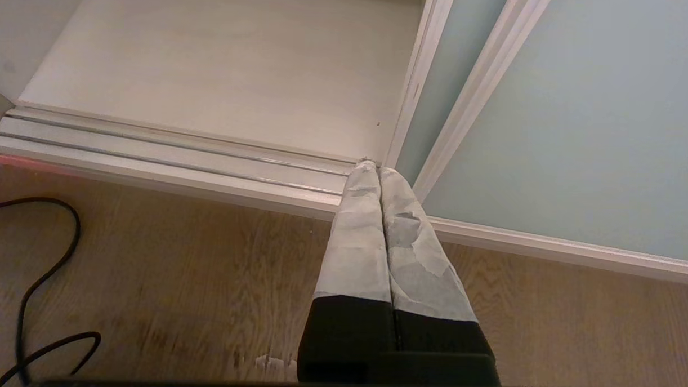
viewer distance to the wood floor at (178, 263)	69.4 cm.
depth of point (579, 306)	70.7 cm.
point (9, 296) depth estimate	65.3 cm.
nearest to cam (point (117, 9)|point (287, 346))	Point (287, 346).
